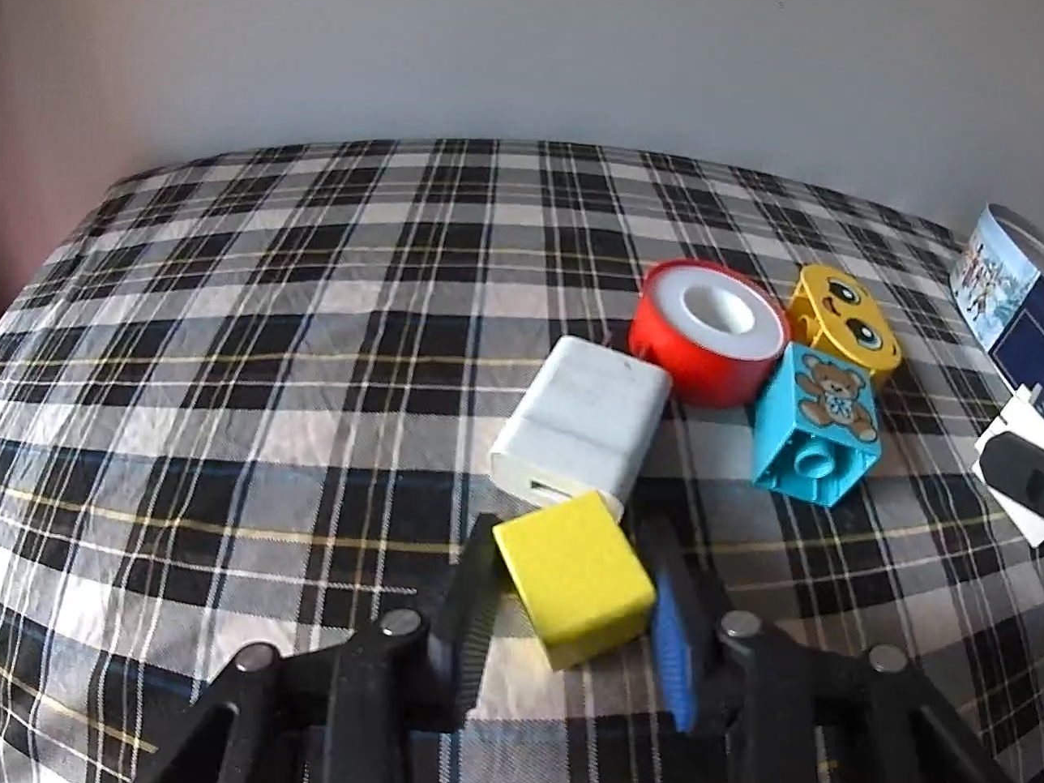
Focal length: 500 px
Operator: Does the yellow cube at (583, 585) have a width larger than 40 mm?
Robot: nope
Operator: Roughly how far is the plaid cloth at (227, 427) from the yellow cube at (583, 585) in the actual scene (millimetres)? No need to be exact.
Robot: about 125 mm
Operator: Which one is more distant from the lens: the yellow cube at (583, 585) or the plaid cloth at (227, 427)?
Robot: the plaid cloth
